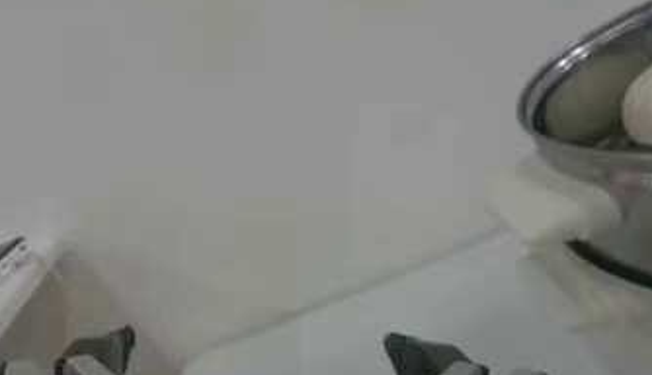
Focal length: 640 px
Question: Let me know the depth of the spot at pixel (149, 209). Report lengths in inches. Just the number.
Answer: 27.7

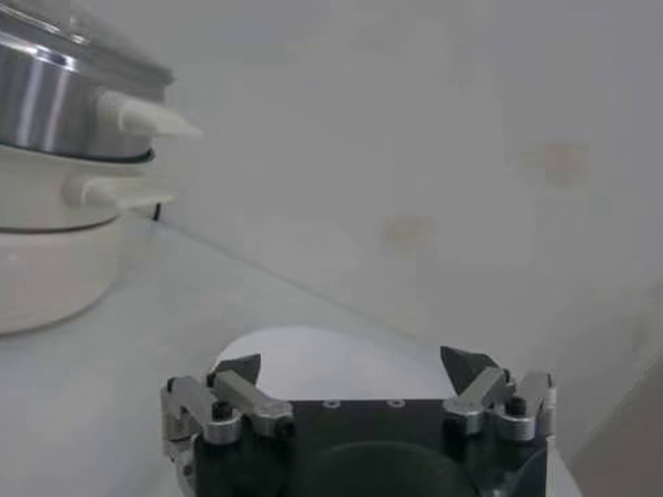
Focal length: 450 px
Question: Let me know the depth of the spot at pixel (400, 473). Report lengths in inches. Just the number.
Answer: 5.0

